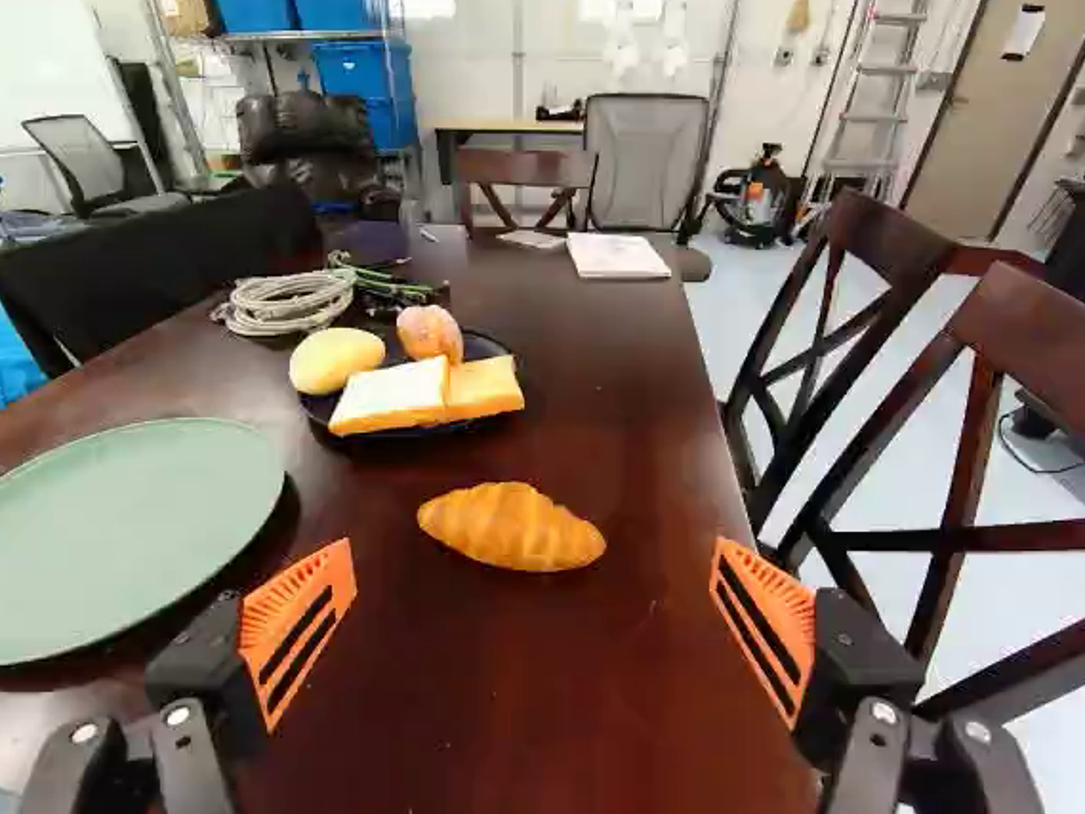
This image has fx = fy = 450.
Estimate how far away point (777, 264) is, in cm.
351.7
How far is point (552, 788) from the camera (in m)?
0.23
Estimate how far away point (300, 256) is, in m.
0.89
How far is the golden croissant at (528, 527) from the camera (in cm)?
33.6
